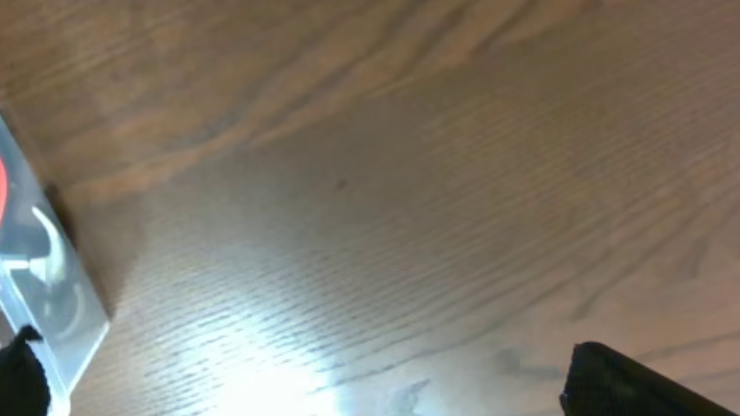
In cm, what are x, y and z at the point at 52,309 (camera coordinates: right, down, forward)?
(-17.1, 5.5, 27.6)

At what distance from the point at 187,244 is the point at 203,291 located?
0.032 m

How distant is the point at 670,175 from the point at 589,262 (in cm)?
7.1

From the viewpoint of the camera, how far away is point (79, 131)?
0.304 meters

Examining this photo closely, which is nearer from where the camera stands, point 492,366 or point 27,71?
point 27,71

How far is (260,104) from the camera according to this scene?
31.5 centimetres

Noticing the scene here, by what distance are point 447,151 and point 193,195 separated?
0.509ft

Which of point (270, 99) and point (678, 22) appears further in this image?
point (678, 22)

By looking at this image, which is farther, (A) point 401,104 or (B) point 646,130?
(B) point 646,130

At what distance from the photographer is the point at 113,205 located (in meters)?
0.315

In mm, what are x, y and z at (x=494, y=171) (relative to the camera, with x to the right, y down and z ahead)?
(73, -22, 340)

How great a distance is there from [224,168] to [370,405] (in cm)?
18.0

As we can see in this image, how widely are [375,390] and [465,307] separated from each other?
7.9cm

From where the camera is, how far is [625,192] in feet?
1.156

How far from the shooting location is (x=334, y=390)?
356 mm

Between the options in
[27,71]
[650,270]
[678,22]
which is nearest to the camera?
[27,71]

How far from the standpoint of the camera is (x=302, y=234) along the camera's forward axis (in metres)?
0.333

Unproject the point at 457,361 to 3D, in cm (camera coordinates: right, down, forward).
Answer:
(5.4, 9.8, 36.1)

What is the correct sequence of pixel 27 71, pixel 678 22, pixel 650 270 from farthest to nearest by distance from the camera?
1. pixel 650 270
2. pixel 678 22
3. pixel 27 71

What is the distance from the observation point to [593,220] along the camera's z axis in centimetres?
35.4

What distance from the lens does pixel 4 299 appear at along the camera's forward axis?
0.733 ft

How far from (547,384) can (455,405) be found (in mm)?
61

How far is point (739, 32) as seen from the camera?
1.120ft
